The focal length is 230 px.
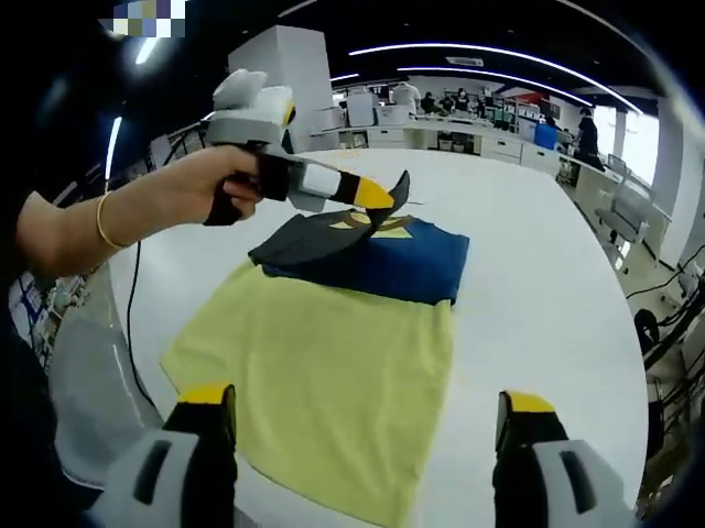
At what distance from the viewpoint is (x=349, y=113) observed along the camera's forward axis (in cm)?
194.7

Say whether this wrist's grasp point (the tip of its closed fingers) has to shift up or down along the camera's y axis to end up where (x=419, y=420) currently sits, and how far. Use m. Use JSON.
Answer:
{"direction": "down", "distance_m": 0.065}

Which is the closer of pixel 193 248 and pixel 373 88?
pixel 193 248

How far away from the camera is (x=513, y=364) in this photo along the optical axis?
19.4 cm

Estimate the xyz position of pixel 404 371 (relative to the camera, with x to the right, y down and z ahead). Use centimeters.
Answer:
(4.1, 8.6, 21.1)

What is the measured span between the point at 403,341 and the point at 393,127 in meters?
2.299

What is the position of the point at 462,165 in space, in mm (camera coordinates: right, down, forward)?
(354, -420, 695)

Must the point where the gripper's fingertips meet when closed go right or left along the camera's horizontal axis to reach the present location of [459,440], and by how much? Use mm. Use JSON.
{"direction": "right", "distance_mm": 72}

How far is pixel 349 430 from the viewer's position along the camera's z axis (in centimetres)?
17.3

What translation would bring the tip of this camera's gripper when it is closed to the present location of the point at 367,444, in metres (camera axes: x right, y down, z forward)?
(-0.007, 0.082, 0.034)

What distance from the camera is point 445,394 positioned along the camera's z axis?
7.38 inches

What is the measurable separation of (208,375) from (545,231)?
24.69 inches

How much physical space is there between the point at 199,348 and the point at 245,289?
116 mm

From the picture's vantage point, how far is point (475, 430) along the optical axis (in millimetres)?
156

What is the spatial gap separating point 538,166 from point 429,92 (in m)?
4.897

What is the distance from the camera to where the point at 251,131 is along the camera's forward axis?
0.435 ft

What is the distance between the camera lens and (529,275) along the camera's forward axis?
283 millimetres

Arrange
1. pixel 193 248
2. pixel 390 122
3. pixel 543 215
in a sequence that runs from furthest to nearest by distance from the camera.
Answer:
1. pixel 390 122
2. pixel 193 248
3. pixel 543 215

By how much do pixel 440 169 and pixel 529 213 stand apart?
347mm

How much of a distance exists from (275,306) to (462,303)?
23.9cm

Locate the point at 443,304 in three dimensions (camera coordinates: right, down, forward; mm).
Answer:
(94, 25, 259)

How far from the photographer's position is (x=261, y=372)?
0.222m

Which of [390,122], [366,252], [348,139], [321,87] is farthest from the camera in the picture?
[348,139]

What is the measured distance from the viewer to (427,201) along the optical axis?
0.480 meters

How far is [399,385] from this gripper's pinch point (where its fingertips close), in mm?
87

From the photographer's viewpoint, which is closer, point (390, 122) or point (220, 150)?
point (220, 150)

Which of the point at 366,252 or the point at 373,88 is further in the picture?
the point at 373,88
